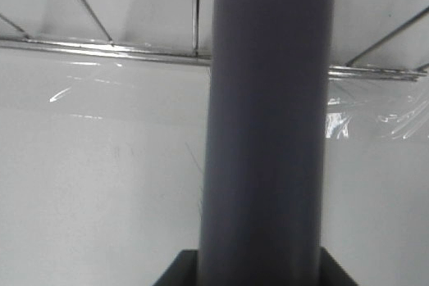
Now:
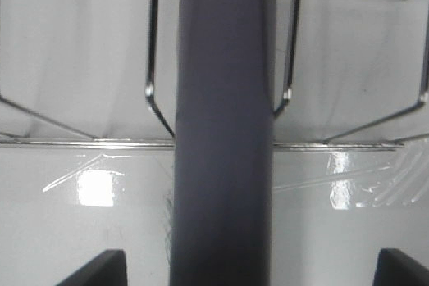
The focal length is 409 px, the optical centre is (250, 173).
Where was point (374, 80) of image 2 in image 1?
[402, 6]
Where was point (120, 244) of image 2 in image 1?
[131, 163]
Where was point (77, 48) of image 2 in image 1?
out of view
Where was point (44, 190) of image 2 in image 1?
[52, 100]
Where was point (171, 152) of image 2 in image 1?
[189, 68]
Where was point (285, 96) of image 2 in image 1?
hidden
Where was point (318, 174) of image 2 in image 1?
[339, 101]
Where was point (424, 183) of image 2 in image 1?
out of view
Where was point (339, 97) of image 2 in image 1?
[365, 21]
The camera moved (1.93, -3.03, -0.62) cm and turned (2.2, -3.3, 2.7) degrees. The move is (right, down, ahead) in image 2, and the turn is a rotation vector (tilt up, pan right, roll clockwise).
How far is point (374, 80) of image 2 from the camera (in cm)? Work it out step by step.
Same point in image 1: (402, 6)
Lens distortion: small
With the camera's turn undone = (402, 6) rotated by (-2.2, 3.3, -2.7) degrees = (419, 13)
Parallax in y = 13 − 80 = -67 px
Pixels from centre = 13 − 173 = -160 px
Depth = (focal length × move down − pixels from centre × move ahead) / parallax = (409 × (-3.03) − (-160) × (-0.62)) / (-67) = (-1239.27 − 99.2) / (-67) = -1338.47 / (-67) = 20.0 cm
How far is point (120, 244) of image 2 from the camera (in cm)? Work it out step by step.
Same point in image 1: (131, 163)
Lens distortion: small
With the camera's turn undone = (131, 163) rotated by (-2.2, 3.3, -2.7) degrees = (156, 184)
Parallax in y = 184 − 244 = -60 px
Pixels from centre = 184 − 173 = 11 px
Depth = (focal length × move down − pixels from centre × move ahead) / parallax = (409 × (-3.03) − 11 × (-0.62)) / (-60) = (-1239.27 − (-6.82)) / (-60) = -1232.45 / (-60) = 20.5 cm
